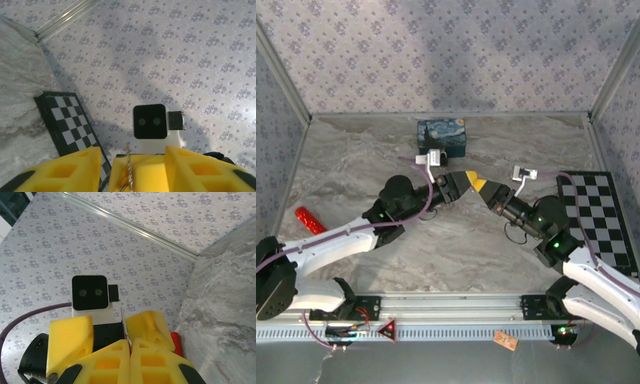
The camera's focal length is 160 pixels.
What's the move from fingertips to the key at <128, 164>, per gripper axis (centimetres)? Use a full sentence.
From the current fingertip position, the key at <128, 164> is reached by moving 0.2 cm left, 1.1 cm down and 0.3 cm forward.

